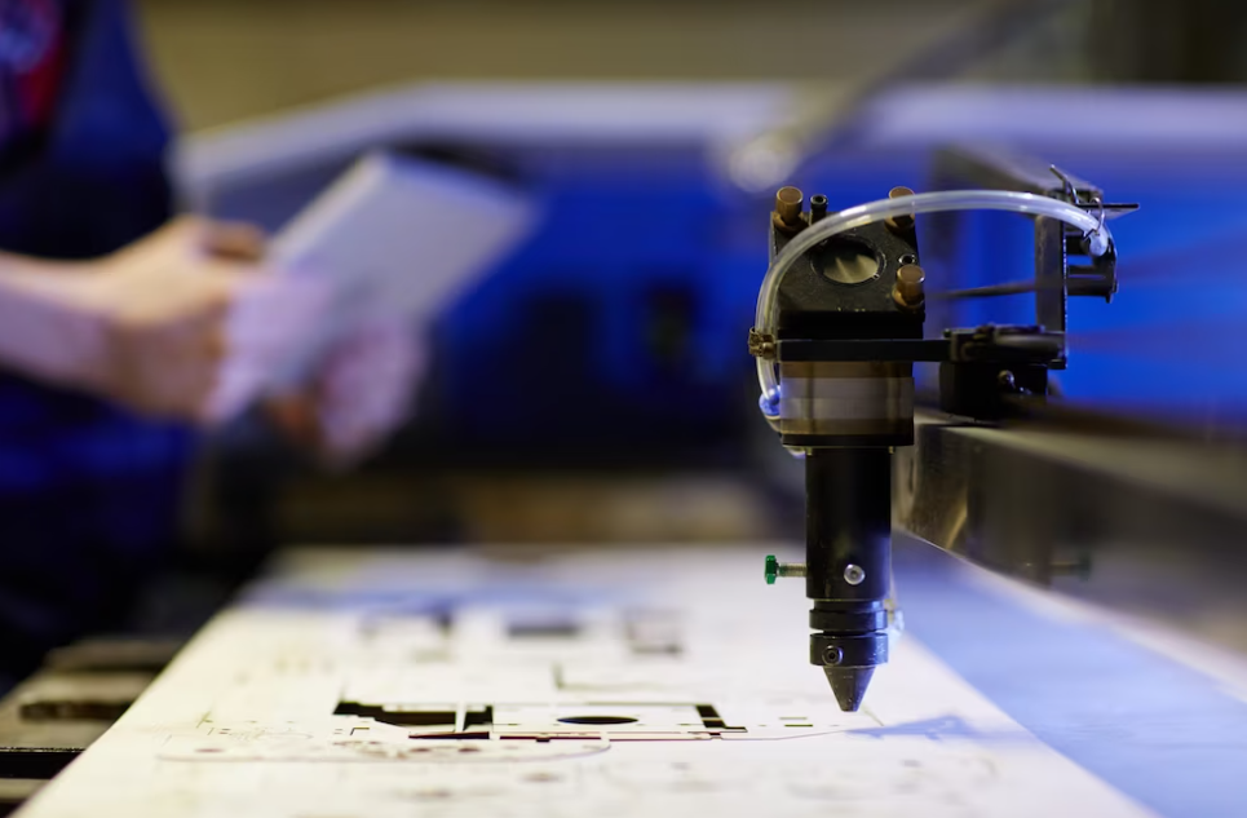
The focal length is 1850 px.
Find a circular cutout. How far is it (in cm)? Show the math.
Position in the image: (598, 720)
Opposite edges: (560, 720), (636, 720)
Size in pixels = 636 − 560 = 76 px
Physical size ≈ 2.7 cm
Depth = focal length × physical size / size in pixels = 1850 × 2.7 / 76 = 65.7 cm
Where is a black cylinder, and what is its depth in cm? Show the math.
Position in the image: (848, 524)
Opposite edges: (848, 449), (848, 608)
Size in pixels = 608 − 449 = 159 px
Physical size ≈ 5.2 cm
Depth = focal length × physical size / size in pixels = 1850 × 5.2 / 159 = 60.5 cm
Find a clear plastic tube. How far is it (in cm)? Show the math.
Position in the image: (893, 211)
Opposite edges: (759, 301), (1069, 203)
Size in pixels = √((1069 − 759)² + (301 − 203)²) = 325 px
Physical size ≈ 9.9 cm
Depth = focal length × physical size / size in pixels = 1850 × 9.9 / 325 = 56.4 cm
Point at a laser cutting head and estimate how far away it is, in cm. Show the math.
Position in the image: (845, 420)
Opposite edges: (826, 199), (849, 707)
Size in pixels = √((849 − 826)² + (707 − 199)²) = 509 px
Physical size ≈ 16.2 cm
Depth = focal length × physical size / size in pixels = 1850 × 16.2 / 509 = 58.9 cm
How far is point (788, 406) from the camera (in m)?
0.589
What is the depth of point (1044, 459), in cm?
62.8
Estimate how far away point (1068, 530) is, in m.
0.631
